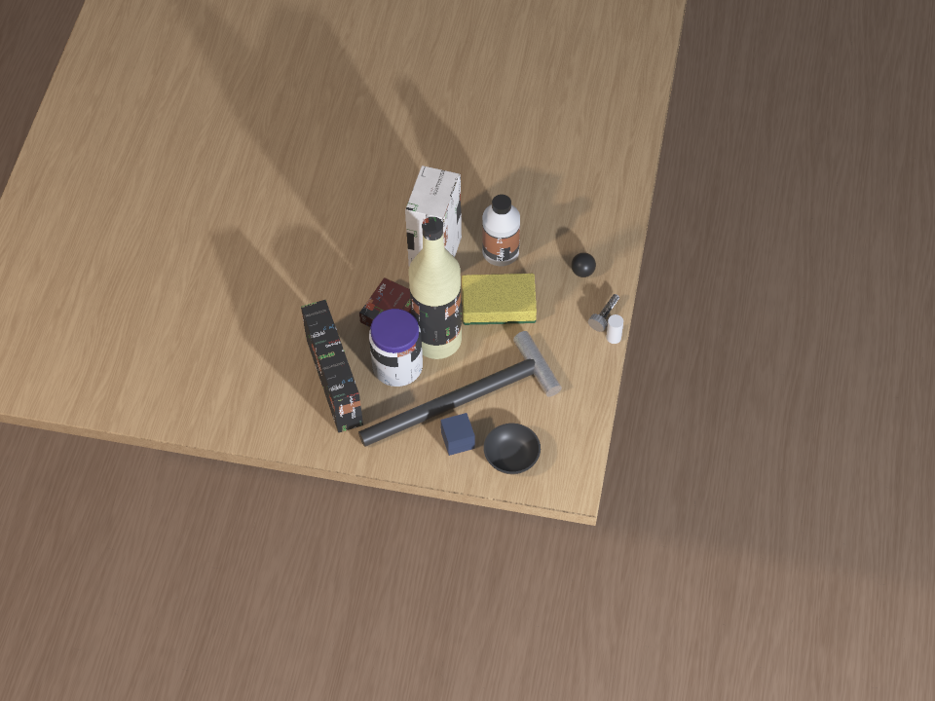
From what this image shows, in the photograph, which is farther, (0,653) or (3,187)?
(3,187)

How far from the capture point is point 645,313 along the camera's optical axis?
11.841 ft

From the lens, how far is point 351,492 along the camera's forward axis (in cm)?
338.8

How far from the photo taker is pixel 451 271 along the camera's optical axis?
243.2 cm

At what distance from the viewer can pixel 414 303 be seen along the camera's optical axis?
249.0 cm

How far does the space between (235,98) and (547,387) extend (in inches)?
31.01

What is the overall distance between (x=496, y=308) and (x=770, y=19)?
1.760 m

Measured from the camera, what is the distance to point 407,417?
2.513 metres

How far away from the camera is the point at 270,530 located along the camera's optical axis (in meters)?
3.345

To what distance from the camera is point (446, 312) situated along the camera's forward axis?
248.9 cm

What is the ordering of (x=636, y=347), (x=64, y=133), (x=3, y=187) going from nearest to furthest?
(x=64, y=133), (x=636, y=347), (x=3, y=187)

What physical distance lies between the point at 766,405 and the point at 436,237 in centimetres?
133.6

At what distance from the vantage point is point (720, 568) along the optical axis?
329.5 centimetres

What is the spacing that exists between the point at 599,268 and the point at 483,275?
0.192 m

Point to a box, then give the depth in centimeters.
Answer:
(435, 202), 254.4 centimeters

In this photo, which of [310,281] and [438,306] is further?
[310,281]

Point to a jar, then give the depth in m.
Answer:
(395, 348), 2.477 m

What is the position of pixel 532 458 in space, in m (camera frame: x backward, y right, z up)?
(-2.492, 0.096, -0.160)

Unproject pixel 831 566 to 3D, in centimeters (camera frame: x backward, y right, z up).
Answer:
(-329.5, 71.6, -42.4)
